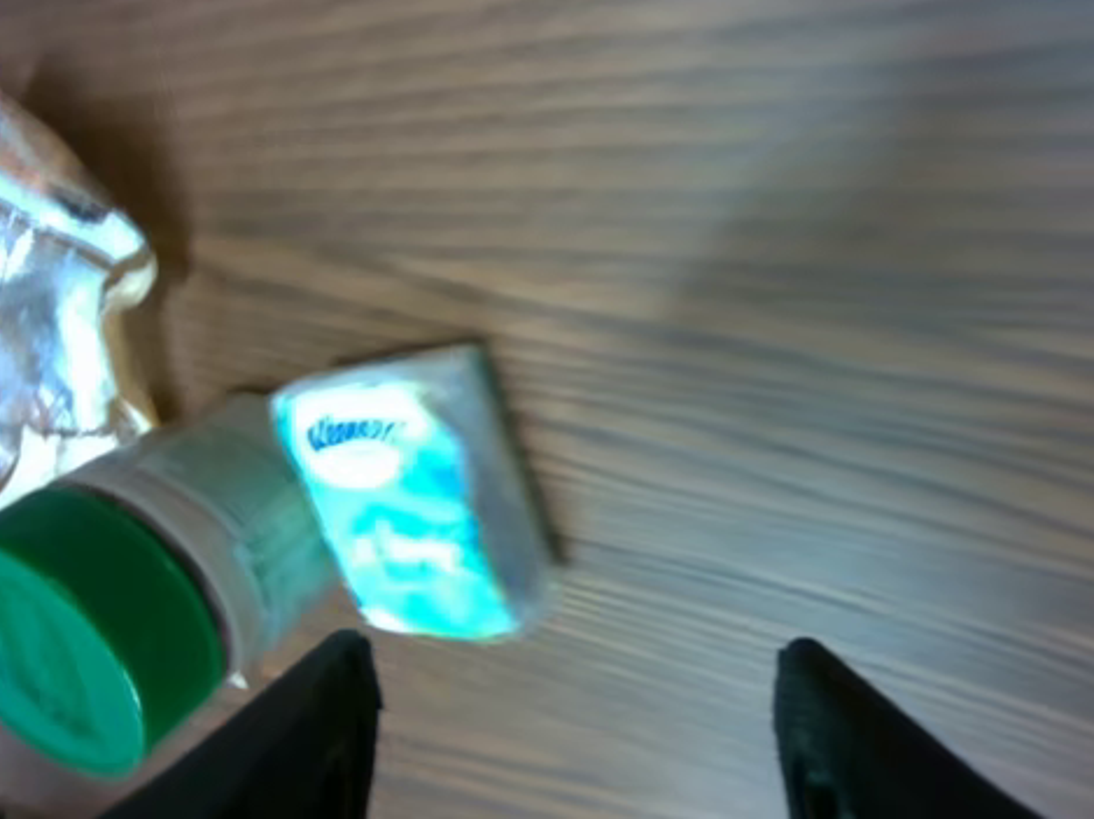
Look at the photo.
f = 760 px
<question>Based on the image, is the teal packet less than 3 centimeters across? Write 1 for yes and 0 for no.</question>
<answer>0</answer>
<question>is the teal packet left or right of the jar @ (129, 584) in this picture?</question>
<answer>Right.</answer>
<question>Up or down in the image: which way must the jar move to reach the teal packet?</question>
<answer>Up.</answer>
